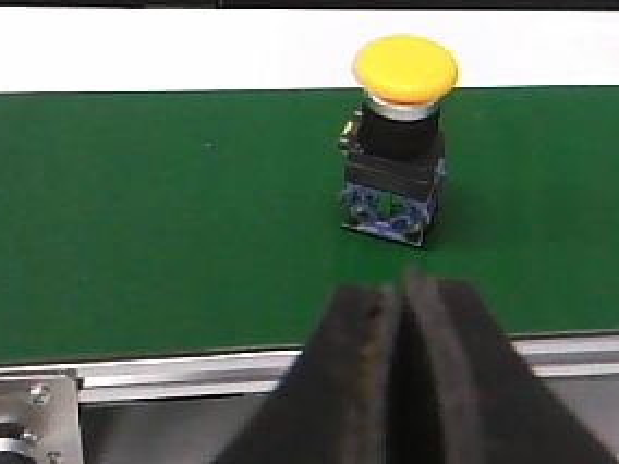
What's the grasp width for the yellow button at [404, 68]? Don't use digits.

Four centimetres

